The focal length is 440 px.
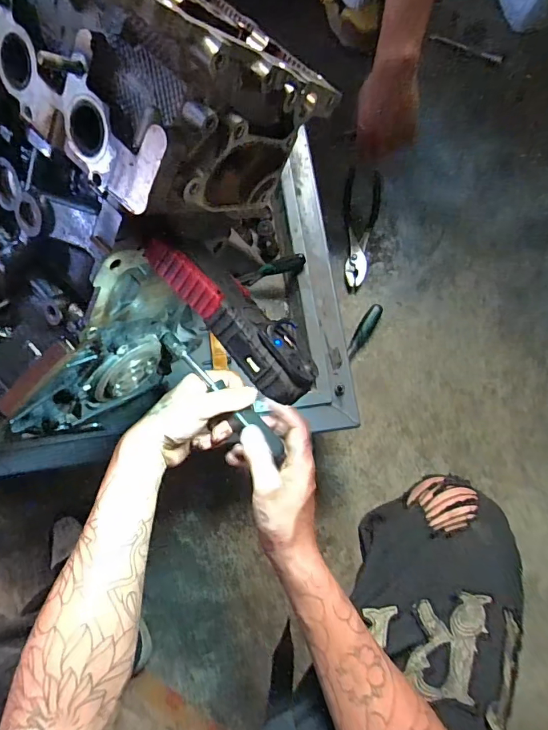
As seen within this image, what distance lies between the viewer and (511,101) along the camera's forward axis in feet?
2.864

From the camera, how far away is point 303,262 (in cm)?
63.7

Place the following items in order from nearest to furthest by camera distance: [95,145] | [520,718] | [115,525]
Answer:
[95,145] < [115,525] < [520,718]

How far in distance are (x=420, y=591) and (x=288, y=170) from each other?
58.2cm

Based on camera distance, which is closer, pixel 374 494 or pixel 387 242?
pixel 374 494

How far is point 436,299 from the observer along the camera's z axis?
799 millimetres

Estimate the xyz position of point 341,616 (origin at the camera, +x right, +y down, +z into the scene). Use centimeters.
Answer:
(5.7, 21.1, 37.1)

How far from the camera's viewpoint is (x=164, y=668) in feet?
2.255

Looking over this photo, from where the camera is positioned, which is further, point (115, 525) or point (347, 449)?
point (347, 449)

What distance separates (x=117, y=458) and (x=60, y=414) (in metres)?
0.074

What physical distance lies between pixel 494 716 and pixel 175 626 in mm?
489

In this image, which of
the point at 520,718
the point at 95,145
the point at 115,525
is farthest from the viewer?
the point at 520,718

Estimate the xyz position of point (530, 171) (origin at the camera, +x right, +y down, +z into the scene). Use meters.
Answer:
(0.497, -0.375, 0.857)

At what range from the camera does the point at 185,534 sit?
2.414 ft

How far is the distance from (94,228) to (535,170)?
868 millimetres

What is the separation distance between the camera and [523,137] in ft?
2.795

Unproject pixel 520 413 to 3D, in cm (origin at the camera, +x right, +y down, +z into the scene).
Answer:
(41.4, 8.1, 74.1)

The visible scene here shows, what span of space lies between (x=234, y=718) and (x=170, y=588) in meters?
0.208

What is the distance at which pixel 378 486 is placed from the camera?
740mm

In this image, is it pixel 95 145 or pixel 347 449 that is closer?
pixel 95 145

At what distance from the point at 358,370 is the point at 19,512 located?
24.68 inches

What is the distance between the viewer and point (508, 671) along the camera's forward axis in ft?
1.292

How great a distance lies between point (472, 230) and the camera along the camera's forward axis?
0.818 meters
